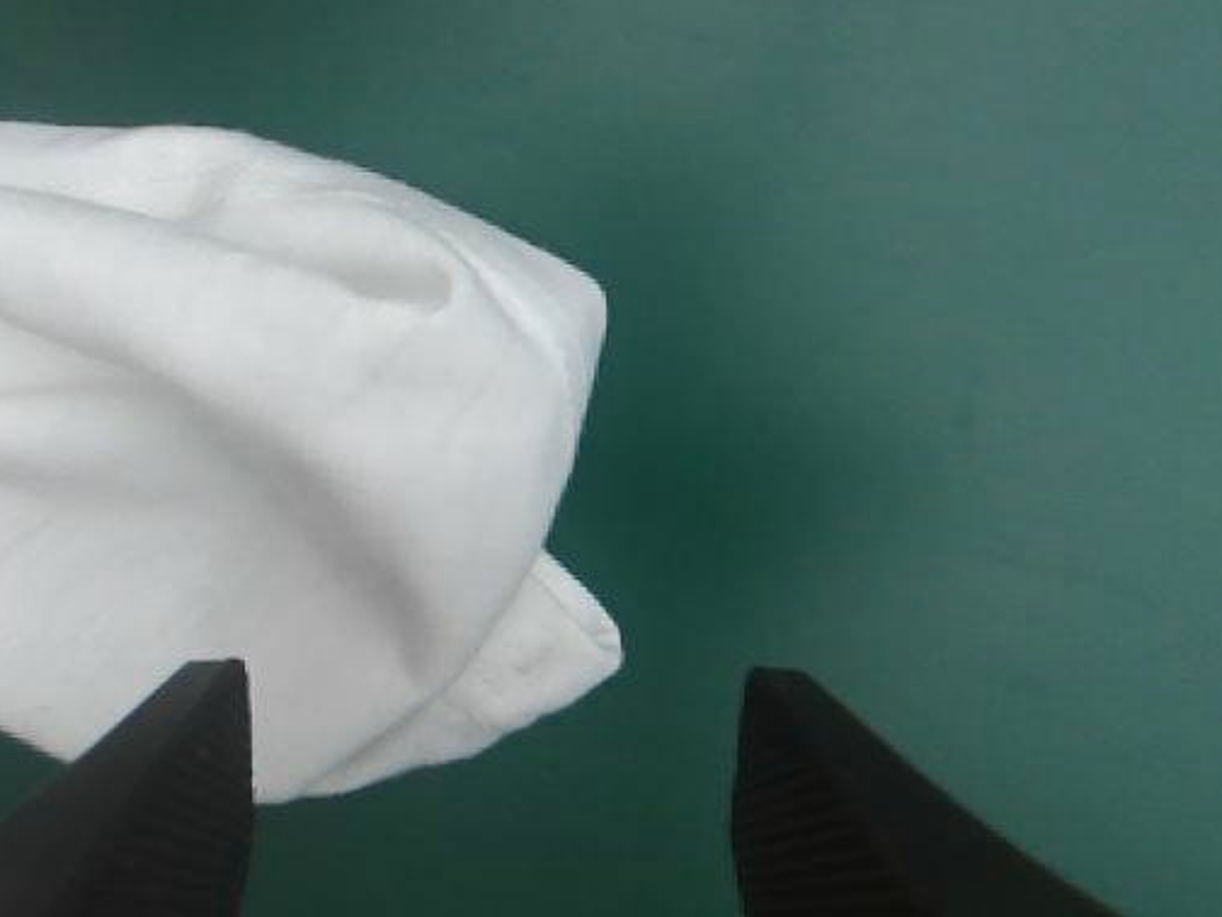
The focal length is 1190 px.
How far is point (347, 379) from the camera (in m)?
0.148
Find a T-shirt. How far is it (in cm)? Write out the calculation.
Position in the image: (144, 420)
Endpoints: (47, 751), (209, 129)
Span in the image = √((209 - 47)² + (751 - 129)²) = 643 px
Actual span ≈ 9.2 cm
Depth = focal length · actual span / span in the image = 1190 · 9.2 / 643 = 17.0 cm
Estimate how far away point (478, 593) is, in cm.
16.0
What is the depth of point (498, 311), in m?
0.150
